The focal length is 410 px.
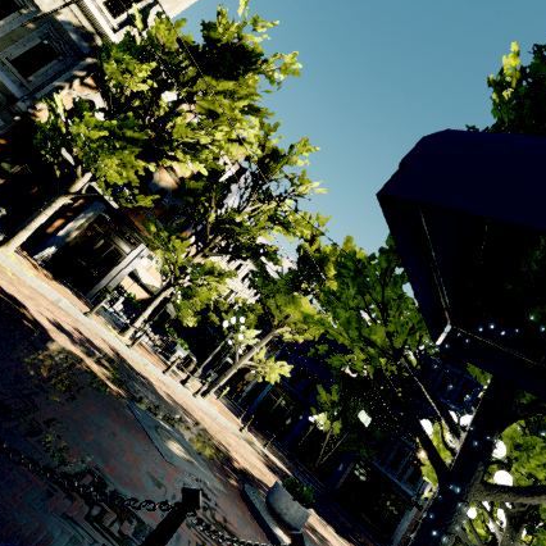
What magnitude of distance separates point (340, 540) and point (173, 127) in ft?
50.4

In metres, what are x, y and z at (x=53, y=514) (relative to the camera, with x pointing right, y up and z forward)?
(-1.79, -1.97, 3.71)

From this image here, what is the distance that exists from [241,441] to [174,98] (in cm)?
1483

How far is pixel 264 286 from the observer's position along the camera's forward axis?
19.1 m

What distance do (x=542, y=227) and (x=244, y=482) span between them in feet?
35.9

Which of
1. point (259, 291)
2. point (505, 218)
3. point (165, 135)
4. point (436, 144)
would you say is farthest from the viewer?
point (259, 291)

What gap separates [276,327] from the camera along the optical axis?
1996cm

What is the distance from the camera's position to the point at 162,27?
1054 cm

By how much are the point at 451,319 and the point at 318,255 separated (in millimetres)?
15138

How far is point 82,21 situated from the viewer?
45.1 ft

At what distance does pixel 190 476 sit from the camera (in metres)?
7.80

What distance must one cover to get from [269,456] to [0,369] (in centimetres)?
1814

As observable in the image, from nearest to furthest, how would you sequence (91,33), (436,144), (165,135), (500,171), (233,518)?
(500,171), (436,144), (233,518), (165,135), (91,33)

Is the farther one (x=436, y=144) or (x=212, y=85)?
(x=212, y=85)

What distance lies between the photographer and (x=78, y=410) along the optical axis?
625cm

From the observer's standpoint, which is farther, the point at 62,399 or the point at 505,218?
the point at 62,399

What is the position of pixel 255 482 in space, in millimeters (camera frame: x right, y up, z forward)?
(-439, -5910, 12386)

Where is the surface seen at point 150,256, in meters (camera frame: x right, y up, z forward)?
(-5.79, 0.86, 20.05)

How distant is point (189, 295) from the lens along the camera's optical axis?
35.9m

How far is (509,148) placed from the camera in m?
2.23

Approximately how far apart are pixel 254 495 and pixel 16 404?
6.53 metres

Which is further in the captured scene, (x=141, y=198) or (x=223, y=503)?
(x=141, y=198)

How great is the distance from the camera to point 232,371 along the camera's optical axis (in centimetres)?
1960
